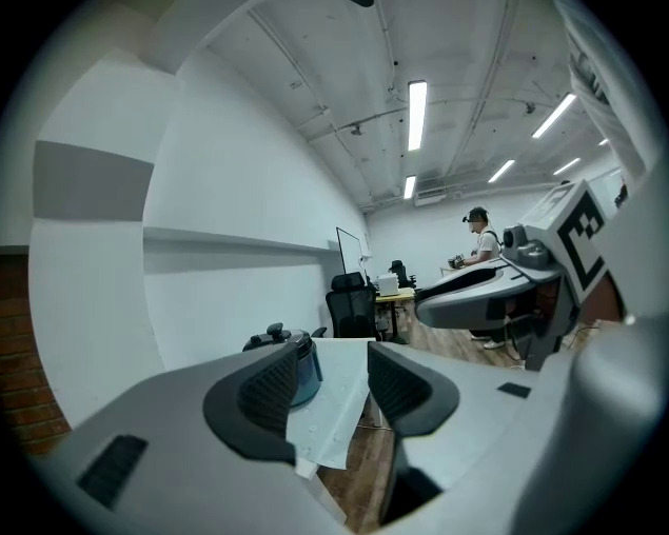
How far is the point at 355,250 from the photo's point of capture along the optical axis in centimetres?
249.6

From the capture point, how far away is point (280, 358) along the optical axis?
78mm

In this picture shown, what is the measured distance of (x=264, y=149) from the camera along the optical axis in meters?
1.044

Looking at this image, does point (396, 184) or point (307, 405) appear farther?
point (396, 184)

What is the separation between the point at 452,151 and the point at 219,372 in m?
4.810

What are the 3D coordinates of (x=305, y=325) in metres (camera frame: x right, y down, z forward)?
(-0.269, 0.538, 1.395)

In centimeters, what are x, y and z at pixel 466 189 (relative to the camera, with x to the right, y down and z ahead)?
(451.2, -267.5, 420.4)

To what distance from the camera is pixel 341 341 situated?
37.52 inches

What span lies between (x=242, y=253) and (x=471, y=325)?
3.598 feet

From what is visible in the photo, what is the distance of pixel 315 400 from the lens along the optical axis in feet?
1.530

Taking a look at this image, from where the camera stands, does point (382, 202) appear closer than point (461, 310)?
No

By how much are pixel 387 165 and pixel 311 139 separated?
82.54 inches

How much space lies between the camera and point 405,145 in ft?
8.449

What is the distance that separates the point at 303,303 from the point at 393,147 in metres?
3.313

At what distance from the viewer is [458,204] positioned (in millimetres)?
4414

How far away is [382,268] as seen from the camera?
5.131 metres

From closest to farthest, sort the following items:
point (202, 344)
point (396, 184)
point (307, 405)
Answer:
point (307, 405) < point (202, 344) < point (396, 184)

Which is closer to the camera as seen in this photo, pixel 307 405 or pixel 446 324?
pixel 446 324

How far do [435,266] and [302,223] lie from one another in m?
4.613

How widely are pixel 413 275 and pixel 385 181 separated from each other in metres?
2.890

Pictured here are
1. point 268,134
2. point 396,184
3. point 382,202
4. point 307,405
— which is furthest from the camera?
point 382,202

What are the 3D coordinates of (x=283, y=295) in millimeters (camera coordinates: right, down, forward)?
(-406, 226, 1234)

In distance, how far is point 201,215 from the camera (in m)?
0.563
